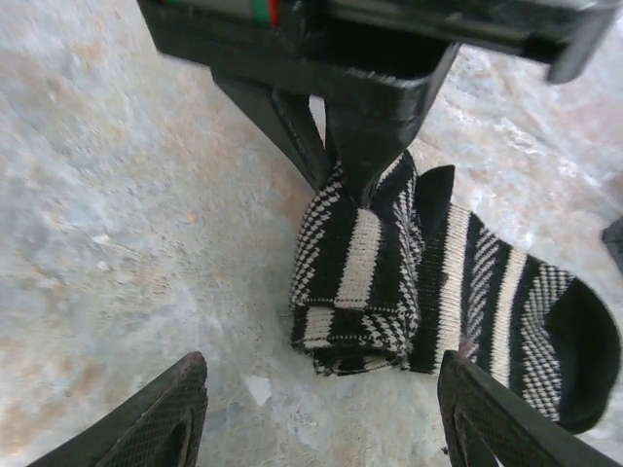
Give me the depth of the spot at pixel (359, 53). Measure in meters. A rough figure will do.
0.08 meters.
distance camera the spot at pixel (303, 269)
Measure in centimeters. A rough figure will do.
14 centimeters.
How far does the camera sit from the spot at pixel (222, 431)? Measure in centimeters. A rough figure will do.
13 centimeters.
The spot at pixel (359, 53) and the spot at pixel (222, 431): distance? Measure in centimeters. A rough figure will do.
13 centimeters.
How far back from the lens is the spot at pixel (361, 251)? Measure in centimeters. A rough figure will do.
14 centimeters.
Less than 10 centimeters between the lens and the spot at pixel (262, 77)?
Yep.
